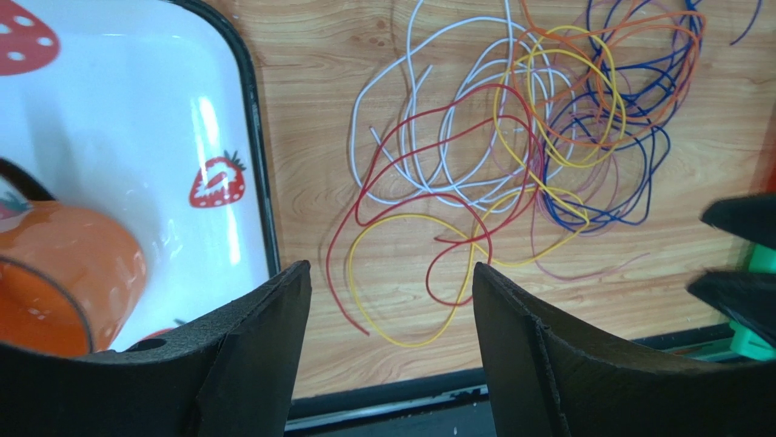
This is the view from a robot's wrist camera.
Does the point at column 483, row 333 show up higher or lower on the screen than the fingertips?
The point at column 483, row 333 is lower in the 2D image.
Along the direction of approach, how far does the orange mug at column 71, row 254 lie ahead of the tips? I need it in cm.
That'd be 2.6 centimetres.
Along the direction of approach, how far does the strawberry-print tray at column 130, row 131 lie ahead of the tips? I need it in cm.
That'd be 10.8 centimetres.
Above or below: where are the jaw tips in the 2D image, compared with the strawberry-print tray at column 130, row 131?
In the 2D image, the jaw tips are below the strawberry-print tray at column 130, row 131.
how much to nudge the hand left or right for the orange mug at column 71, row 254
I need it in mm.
Probably 155 millimetres to the left.
